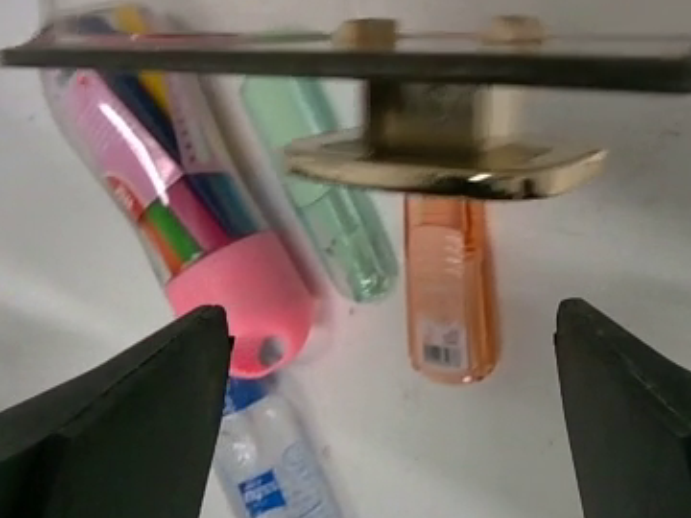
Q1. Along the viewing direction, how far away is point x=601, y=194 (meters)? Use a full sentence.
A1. Point x=601, y=194 has a depth from the camera of 0.194m.

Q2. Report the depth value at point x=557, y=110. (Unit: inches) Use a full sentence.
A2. Along the camera's viewing axis, point x=557, y=110 is 7.8in out.

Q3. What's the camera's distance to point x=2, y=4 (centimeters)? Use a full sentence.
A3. Looking through the camera, point x=2, y=4 is about 35.4cm away.

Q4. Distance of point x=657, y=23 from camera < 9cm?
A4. No.

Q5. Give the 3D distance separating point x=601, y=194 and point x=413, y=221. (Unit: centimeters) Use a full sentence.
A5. Taking depth into account, point x=601, y=194 and point x=413, y=221 are 5.5cm apart.

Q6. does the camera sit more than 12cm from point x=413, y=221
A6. Yes.

